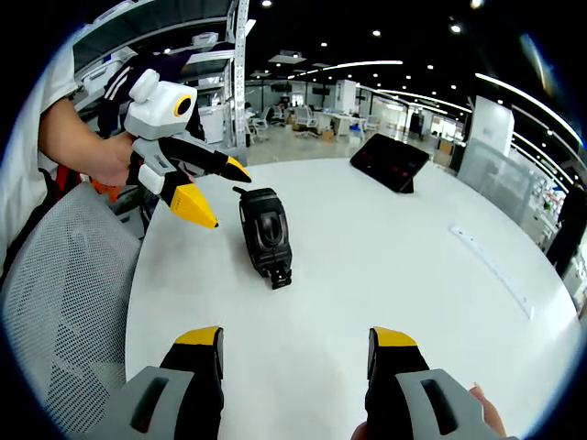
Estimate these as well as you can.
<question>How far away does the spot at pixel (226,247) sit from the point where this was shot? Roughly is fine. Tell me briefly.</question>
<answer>The distance from the camera to the spot at pixel (226,247) is 26 centimeters.</answer>
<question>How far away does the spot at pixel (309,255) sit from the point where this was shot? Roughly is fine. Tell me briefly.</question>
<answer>The distance from the camera to the spot at pixel (309,255) is 26 centimeters.</answer>
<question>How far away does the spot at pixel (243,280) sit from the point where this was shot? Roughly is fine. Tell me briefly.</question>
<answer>The distance from the camera to the spot at pixel (243,280) is 22 centimeters.</answer>
